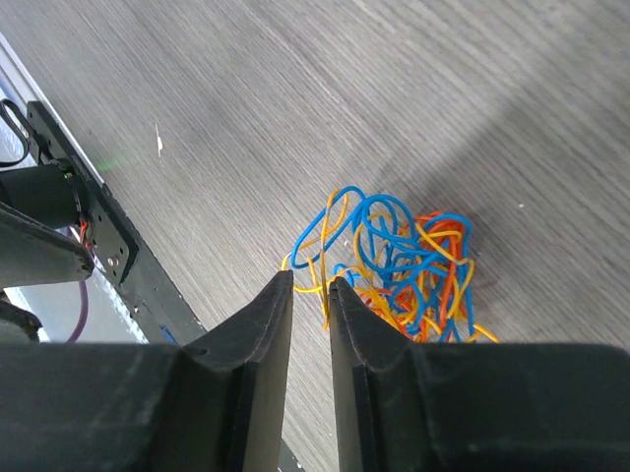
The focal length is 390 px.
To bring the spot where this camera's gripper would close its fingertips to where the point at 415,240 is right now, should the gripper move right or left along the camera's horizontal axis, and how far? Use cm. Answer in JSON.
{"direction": "right", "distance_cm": 4.2}

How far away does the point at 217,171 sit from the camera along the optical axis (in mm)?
249

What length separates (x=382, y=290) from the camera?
0.150 m

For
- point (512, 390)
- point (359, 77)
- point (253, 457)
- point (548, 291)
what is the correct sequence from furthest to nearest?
point (359, 77)
point (548, 291)
point (253, 457)
point (512, 390)

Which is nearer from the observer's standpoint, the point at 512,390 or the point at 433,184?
the point at 512,390

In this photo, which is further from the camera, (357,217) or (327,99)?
(327,99)

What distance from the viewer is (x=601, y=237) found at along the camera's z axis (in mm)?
132

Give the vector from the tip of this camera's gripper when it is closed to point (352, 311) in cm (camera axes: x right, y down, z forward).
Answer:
(1.3, 0.2, -4.6)

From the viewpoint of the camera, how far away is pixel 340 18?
0.166 metres

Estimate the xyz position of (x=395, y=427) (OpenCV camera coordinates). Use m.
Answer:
(0.009, 0.022, 0.045)

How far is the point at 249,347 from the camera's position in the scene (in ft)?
0.257

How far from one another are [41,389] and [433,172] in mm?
153

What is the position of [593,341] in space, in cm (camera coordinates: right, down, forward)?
(10.7, 4.1, 14.7)

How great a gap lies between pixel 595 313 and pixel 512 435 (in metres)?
0.140

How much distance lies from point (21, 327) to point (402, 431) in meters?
0.140

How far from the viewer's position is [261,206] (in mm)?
233

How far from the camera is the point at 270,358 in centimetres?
8.1

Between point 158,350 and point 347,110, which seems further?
point 347,110

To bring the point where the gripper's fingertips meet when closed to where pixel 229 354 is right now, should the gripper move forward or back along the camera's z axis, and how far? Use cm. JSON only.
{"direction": "back", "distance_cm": 7.6}

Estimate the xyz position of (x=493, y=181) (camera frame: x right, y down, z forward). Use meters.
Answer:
(0.068, -0.021, 0.148)

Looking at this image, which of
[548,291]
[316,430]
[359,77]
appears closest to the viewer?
[548,291]

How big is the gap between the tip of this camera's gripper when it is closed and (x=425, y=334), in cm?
5.1

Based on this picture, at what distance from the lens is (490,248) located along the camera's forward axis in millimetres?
156

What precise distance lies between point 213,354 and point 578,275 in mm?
133

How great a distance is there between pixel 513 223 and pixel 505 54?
0.061 metres

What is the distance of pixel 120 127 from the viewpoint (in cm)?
30.8

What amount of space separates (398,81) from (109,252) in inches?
12.94
